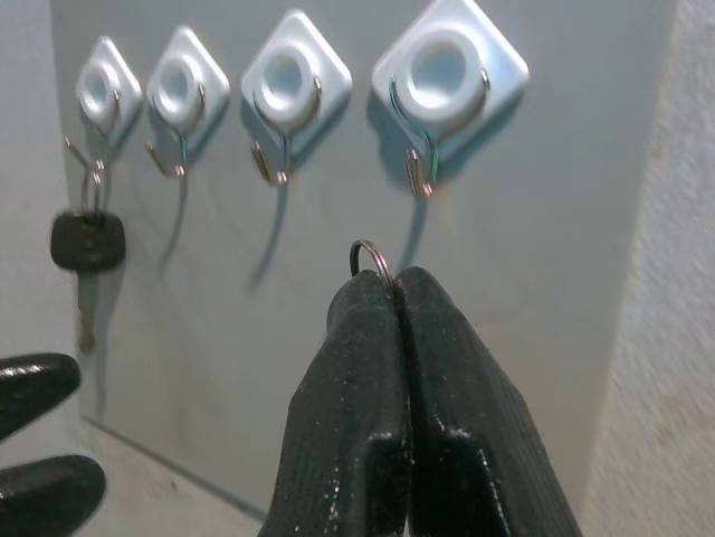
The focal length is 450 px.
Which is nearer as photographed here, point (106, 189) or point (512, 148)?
point (512, 148)

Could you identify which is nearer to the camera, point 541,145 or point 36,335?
point 541,145

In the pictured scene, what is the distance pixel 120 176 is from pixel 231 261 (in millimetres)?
89

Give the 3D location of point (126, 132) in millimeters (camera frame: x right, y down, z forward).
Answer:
(-118, -67, 229)

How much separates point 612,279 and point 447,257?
0.160ft

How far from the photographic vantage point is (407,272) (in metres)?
0.097

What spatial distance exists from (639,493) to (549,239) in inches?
3.11

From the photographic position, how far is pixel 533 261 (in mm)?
137

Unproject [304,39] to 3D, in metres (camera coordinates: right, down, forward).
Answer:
(-0.019, -0.082, 0.164)

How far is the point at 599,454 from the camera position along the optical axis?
0.447ft

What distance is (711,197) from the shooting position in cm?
11.5

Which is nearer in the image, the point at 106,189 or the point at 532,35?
the point at 532,35

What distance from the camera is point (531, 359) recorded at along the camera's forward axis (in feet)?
0.464

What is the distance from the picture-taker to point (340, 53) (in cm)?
16.2

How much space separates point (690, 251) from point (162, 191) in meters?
0.214

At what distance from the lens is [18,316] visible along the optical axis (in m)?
0.322

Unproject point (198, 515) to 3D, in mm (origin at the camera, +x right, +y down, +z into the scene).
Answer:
(-86, 135, 242)

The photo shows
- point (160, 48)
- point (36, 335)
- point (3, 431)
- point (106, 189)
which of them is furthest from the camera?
point (36, 335)

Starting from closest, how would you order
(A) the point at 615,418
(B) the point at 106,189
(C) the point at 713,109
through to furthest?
(C) the point at 713,109, (A) the point at 615,418, (B) the point at 106,189

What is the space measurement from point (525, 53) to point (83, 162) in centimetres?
23.7

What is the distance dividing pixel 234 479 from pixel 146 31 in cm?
21.8

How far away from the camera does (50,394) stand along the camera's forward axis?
15.7 centimetres

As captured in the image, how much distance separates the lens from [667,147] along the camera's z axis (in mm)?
118
